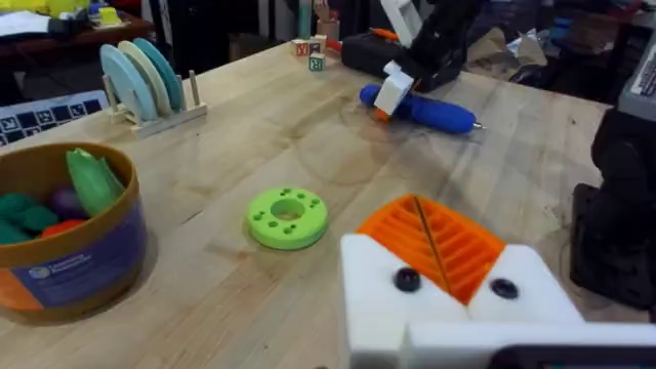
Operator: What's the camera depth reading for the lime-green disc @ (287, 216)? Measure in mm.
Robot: 421
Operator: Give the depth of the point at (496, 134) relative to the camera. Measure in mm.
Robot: 641
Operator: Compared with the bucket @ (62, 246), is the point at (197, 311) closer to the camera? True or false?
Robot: false
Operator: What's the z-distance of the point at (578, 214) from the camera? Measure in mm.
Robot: 460
